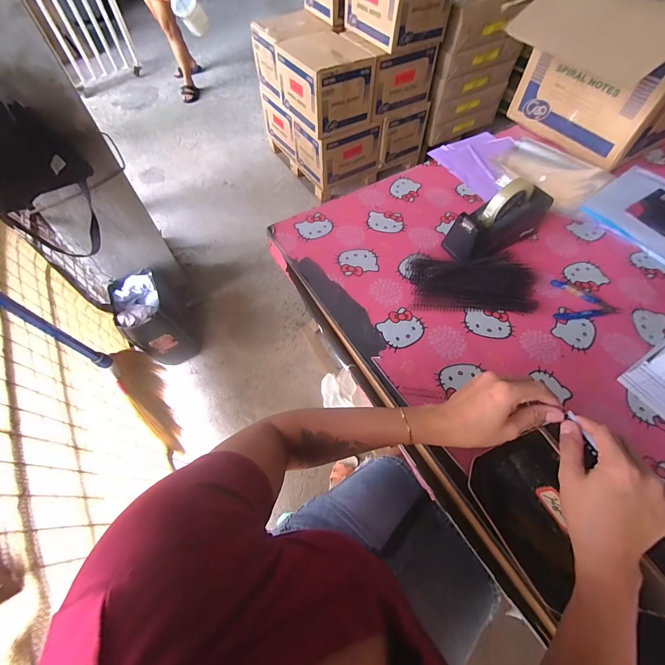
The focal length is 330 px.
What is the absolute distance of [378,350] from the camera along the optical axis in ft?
1.883

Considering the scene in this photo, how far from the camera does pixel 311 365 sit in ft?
5.162

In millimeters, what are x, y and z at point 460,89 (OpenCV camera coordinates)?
(835, -1586, 2121)

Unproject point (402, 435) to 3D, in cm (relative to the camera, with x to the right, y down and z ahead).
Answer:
(8.3, 12.1, 38.4)

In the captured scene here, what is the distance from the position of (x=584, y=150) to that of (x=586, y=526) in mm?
939

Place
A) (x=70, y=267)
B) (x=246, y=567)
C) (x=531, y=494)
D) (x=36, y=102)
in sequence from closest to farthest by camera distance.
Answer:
(x=246, y=567), (x=531, y=494), (x=36, y=102), (x=70, y=267)

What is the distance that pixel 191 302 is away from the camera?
173.8 centimetres

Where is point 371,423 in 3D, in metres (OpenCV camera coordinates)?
(0.048, 0.111, 0.396)

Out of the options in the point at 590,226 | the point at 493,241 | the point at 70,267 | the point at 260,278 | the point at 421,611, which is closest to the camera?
the point at 421,611

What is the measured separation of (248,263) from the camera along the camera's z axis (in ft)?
6.263

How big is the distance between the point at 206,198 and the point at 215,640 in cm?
232.6

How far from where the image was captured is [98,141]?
1.079 metres

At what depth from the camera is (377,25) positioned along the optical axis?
1.654 m

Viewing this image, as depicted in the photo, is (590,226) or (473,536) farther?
(590,226)

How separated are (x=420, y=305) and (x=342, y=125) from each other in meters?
1.634

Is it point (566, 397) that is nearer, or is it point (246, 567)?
point (246, 567)

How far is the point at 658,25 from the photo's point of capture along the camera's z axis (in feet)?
2.146

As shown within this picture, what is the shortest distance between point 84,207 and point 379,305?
1.202 m

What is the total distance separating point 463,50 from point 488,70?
0.319 m

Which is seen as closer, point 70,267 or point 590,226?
point 590,226

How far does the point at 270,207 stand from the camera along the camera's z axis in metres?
2.364

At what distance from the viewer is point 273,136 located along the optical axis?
243.6 centimetres

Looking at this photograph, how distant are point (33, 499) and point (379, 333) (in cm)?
63.4
